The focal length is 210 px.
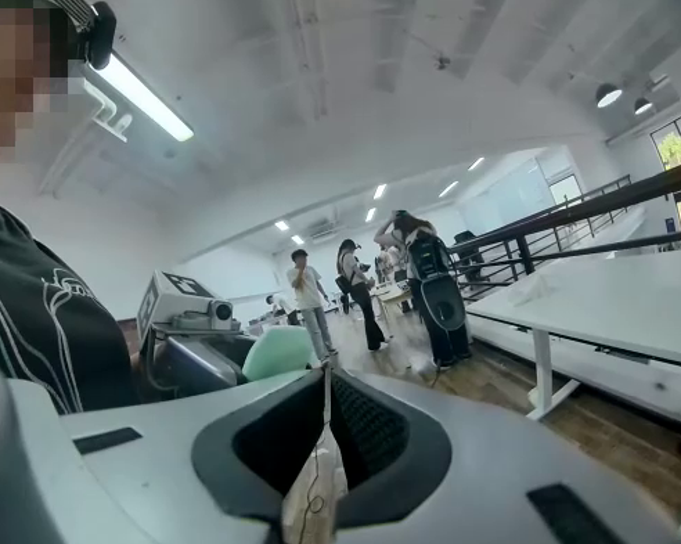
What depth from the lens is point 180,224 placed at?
9.394ft

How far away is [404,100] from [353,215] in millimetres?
3241

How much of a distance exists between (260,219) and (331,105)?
1965 mm

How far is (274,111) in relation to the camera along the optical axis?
2.28 metres

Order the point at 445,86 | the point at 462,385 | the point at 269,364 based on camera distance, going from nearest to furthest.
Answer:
the point at 269,364 → the point at 462,385 → the point at 445,86

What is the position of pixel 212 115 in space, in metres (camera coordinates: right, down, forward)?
(-1.526, -1.893, 1.907)

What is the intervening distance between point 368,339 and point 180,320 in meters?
2.89

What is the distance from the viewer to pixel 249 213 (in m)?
2.85

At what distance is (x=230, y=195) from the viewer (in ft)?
9.35

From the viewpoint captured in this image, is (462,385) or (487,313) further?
(462,385)

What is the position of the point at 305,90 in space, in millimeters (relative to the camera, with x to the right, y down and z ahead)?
(-425, -2312, 2138)

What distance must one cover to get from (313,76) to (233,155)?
1.64 meters

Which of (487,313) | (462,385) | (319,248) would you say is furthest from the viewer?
(319,248)

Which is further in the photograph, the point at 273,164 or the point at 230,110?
the point at 273,164

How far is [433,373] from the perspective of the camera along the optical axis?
1827 mm

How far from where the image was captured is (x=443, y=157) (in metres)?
2.85

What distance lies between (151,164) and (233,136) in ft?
3.94

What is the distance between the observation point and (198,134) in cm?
205.5

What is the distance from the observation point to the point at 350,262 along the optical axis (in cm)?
284.0

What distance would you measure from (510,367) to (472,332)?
2.152 ft

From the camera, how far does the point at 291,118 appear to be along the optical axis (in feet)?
8.26

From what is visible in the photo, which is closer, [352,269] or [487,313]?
[487,313]

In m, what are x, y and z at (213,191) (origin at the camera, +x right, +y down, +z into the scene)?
(-1.991, -1.271, 2.855)
